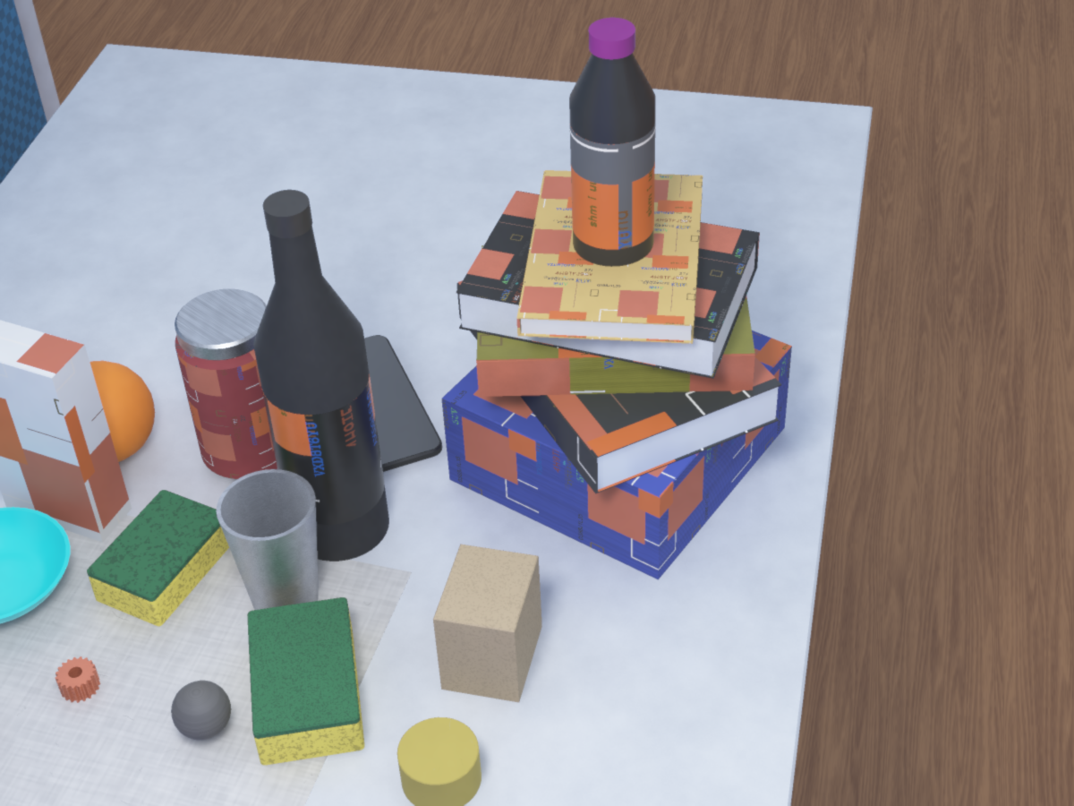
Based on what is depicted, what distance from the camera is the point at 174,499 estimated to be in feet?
4.122

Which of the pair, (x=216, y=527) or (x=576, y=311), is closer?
(x=576, y=311)

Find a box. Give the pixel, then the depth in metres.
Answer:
(489, 622), 1.102 metres

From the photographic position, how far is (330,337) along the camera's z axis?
1122mm

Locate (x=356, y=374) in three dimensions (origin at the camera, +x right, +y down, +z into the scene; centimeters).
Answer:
(-12.4, -1.9, 114.9)

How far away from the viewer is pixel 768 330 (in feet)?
4.691

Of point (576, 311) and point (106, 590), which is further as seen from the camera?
point (106, 590)

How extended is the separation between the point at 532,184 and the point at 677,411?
0.486 m

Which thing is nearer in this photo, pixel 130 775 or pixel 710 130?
pixel 130 775

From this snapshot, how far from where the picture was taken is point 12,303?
4.903ft

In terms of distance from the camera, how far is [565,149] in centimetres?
164.3

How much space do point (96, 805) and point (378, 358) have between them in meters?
0.460

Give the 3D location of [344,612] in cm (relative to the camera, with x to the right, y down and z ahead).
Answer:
(-13.5, 14.6, 116.5)

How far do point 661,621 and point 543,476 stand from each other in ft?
0.452

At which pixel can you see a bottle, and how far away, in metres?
[612,150], 1.100 metres

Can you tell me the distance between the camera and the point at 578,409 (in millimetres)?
1182

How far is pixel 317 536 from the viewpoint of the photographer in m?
1.234

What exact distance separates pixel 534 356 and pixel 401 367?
0.251 meters

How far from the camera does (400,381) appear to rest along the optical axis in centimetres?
138.6
